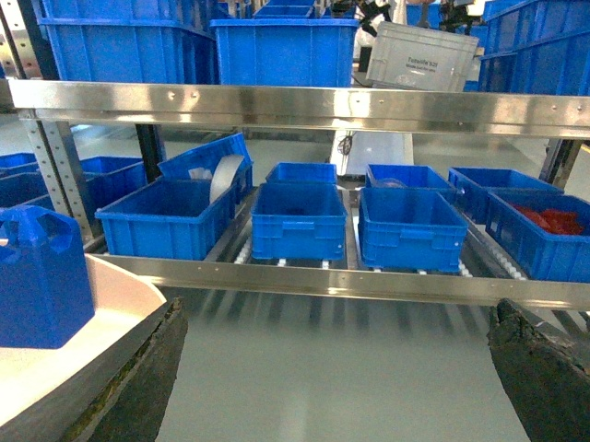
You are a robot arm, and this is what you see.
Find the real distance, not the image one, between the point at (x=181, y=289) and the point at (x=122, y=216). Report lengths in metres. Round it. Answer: A string stretched from the point at (x=181, y=289) to the point at (x=122, y=216) would measure 0.58 m.
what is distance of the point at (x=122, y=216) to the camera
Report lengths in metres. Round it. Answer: Measured from the camera, the point at (x=122, y=216) is 1.13 m away.
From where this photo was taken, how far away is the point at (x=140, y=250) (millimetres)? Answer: The point at (x=140, y=250) is at a depth of 1196 mm.
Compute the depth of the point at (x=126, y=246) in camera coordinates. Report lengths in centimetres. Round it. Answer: The range from the camera to the point at (x=126, y=246) is 119 cm.
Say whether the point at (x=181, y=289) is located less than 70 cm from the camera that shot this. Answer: no
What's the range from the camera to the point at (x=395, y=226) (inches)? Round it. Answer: The depth of the point at (x=395, y=226) is 45 in.
